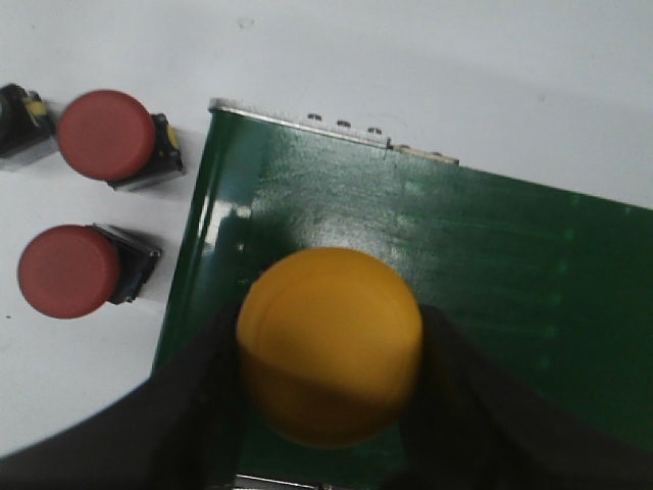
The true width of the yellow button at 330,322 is 3.9 cm.
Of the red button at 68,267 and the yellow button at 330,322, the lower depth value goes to the yellow button.
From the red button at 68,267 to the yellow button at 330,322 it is 14.8 cm.
